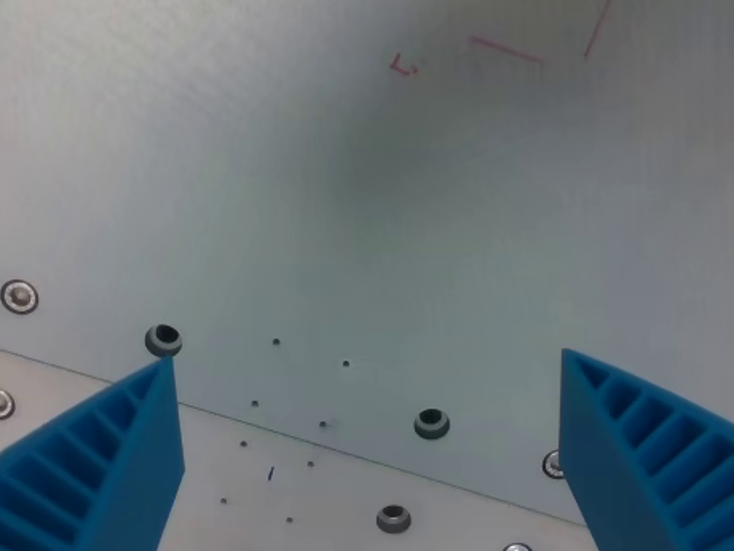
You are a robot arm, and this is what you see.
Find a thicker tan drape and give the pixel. I don't see any thicker tan drape in this image.
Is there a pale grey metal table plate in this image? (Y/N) Y
